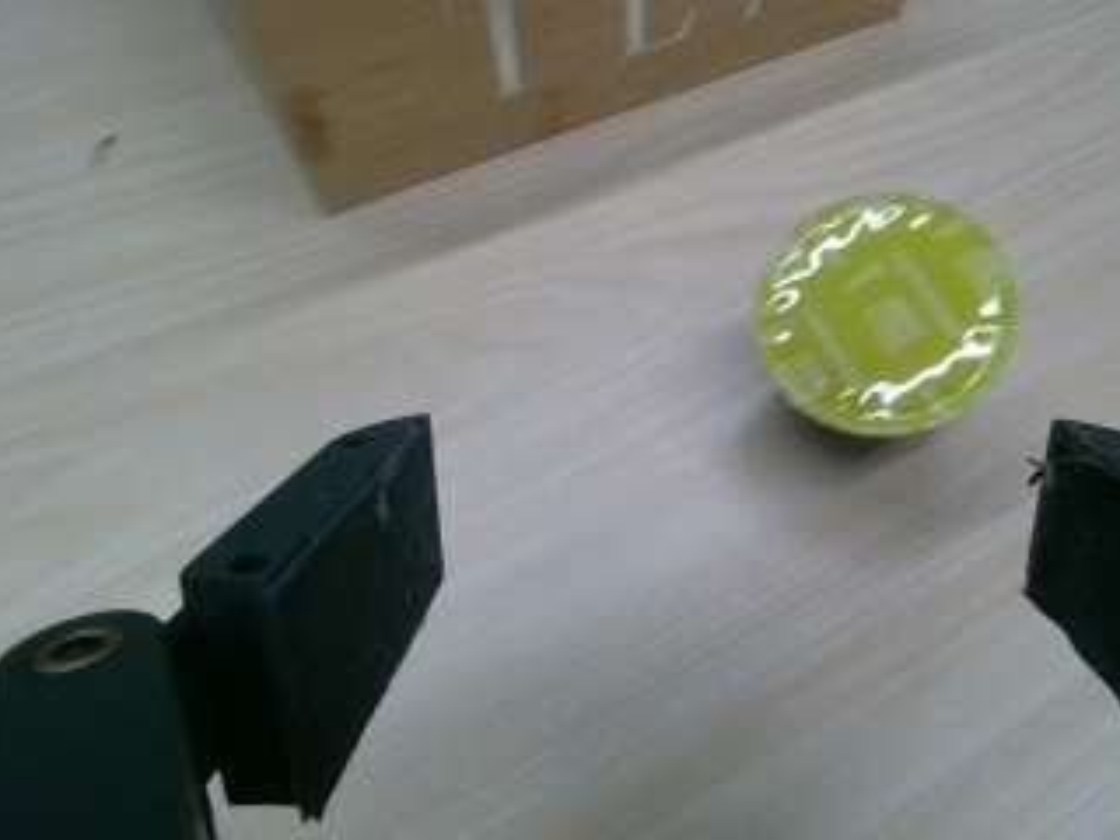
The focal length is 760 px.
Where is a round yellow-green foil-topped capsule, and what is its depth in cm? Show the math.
Location: (887, 302)
Endpoints: (757, 316), (1016, 316)
Apparent size = 1016 - 757 = 259 px
Actual size ~ 5.3 cm
Distance from the camera = focal length * actual size / apparent size = 760 * 5.3 / 259 = 15.6 cm
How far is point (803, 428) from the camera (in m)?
0.183
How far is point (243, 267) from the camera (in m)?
0.211
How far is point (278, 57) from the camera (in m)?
0.188
